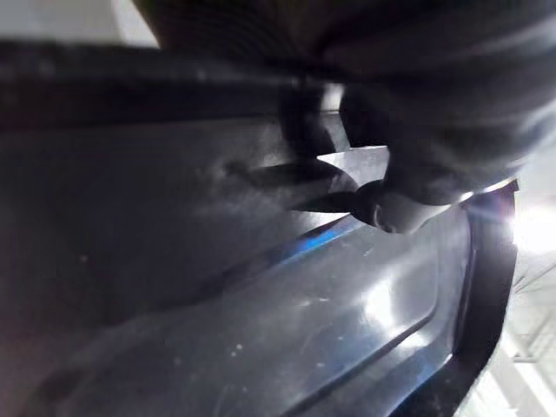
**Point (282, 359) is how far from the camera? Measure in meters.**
0.133m.

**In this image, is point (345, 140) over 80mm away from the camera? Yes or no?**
Yes.

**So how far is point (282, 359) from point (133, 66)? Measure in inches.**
5.1in.

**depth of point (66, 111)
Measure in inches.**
2.9in.

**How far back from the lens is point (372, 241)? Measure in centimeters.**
14.7cm.

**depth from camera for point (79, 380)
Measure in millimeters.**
91mm.

